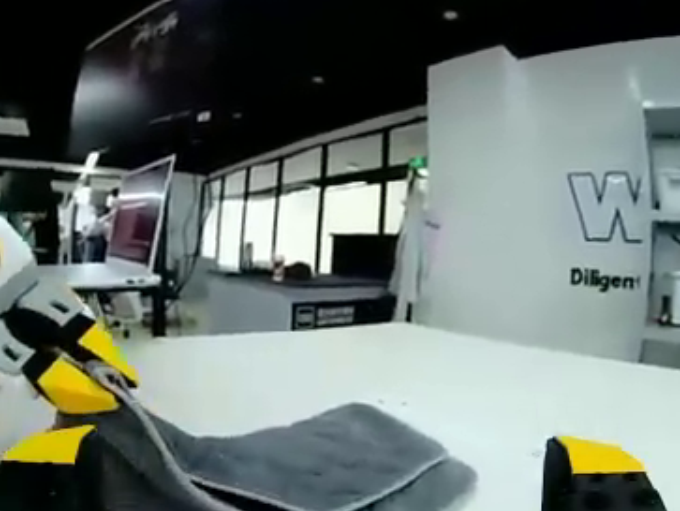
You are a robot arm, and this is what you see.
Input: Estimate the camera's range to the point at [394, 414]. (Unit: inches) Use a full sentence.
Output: Measured from the camera, the point at [394, 414] is 19 in away.
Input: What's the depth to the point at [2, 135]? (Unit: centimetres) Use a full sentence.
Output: In this image, the depth of the point at [2, 135] is roughly 419 cm.
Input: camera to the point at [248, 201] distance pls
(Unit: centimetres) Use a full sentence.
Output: The range from the camera to the point at [248, 201] is 590 cm.
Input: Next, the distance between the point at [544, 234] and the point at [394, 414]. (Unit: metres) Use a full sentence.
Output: The real-world distance between the point at [544, 234] and the point at [394, 414] is approximately 2.41 m.
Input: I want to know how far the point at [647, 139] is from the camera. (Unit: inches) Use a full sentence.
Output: The point at [647, 139] appears at a camera distance of 58 in.
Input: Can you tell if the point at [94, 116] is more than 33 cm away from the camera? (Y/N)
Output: Y
